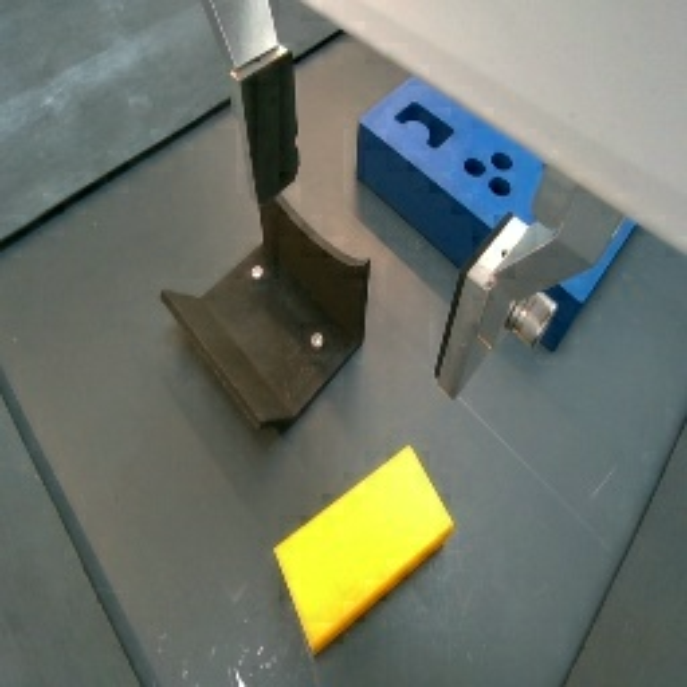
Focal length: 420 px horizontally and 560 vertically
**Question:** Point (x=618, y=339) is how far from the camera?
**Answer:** 348 millimetres

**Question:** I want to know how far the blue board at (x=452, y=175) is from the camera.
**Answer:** 359 millimetres

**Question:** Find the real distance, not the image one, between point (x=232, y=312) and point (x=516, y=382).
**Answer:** 234 millimetres

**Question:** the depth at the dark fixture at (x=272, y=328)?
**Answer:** 341 millimetres

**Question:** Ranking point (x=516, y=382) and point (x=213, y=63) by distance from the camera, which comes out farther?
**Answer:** point (x=213, y=63)

